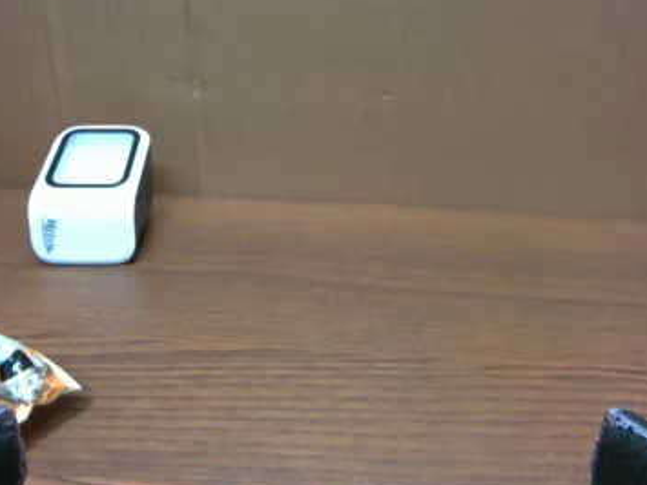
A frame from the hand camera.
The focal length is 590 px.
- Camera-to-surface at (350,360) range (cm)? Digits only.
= 40.3
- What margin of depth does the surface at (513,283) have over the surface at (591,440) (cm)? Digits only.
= 15.3
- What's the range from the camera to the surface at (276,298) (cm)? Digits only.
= 46.7
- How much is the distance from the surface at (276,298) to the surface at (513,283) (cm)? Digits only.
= 19.7
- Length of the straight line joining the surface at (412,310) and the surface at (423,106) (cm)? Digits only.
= 22.9
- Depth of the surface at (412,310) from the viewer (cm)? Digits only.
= 45.7
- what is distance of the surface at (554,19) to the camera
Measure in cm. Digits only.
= 54.0
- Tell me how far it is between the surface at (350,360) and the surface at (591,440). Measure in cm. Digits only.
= 15.1
